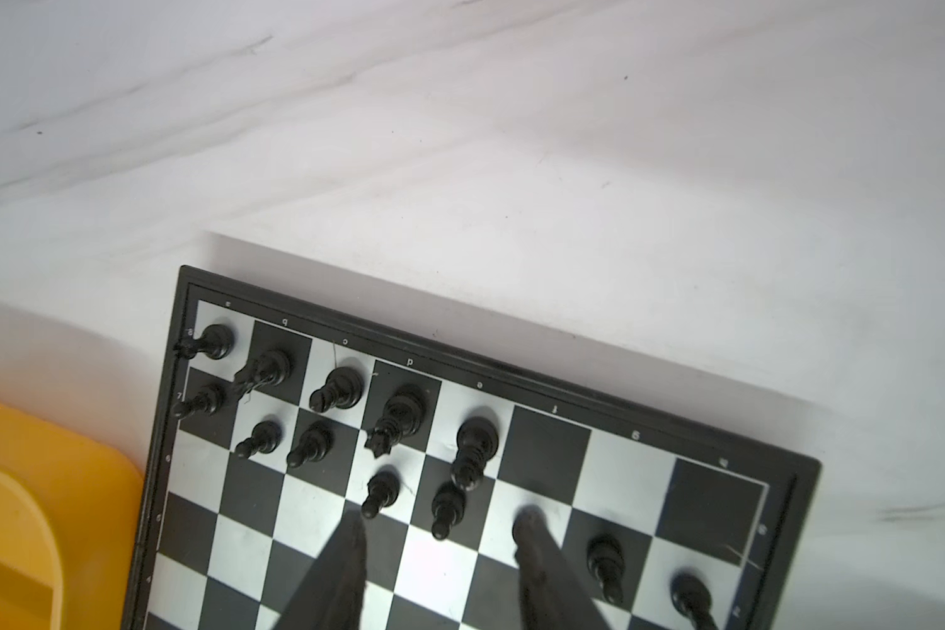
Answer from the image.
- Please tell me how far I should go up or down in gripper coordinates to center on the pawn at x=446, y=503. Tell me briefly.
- The gripper should go 8.4 centimetres down.
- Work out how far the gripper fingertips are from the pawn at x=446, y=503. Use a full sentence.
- The distance from the fingertips to the pawn at x=446, y=503 is 11.2 centimetres.
